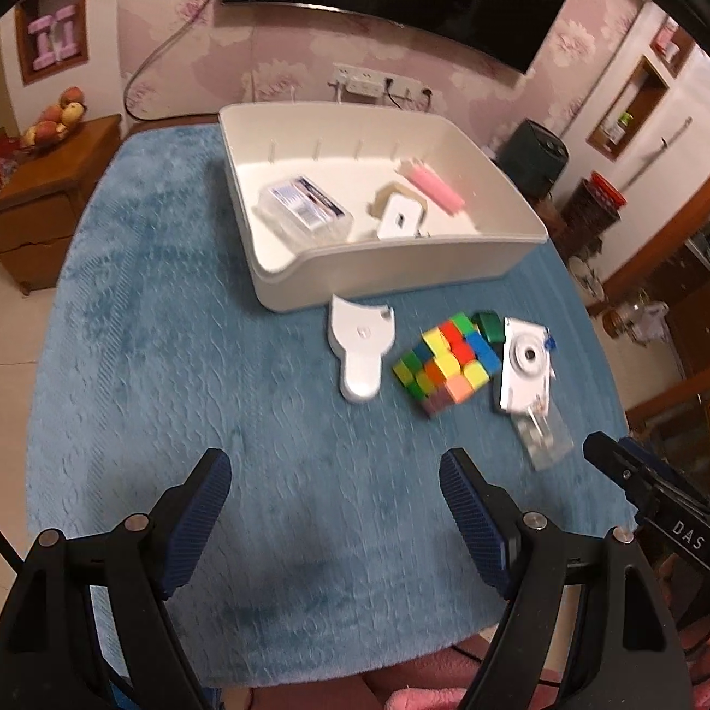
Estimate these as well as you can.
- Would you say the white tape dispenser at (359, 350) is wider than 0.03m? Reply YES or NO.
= YES.
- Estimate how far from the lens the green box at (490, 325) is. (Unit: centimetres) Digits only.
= 27.7
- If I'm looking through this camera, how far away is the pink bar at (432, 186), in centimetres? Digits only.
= 38.5
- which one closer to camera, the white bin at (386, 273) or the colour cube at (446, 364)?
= colour cube
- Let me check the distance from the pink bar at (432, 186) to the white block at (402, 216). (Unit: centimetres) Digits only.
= 16.7
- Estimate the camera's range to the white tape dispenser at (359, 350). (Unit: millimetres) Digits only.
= 259
